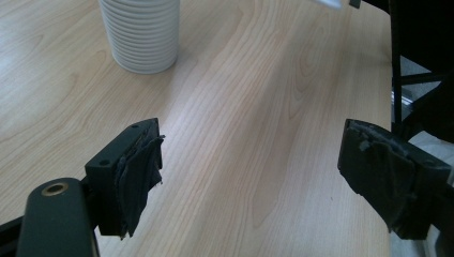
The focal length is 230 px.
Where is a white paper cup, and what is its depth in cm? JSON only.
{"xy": [140, 20], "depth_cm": 19.9}
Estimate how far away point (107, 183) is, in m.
0.065
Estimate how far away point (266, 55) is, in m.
0.312
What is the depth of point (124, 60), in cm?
24.1
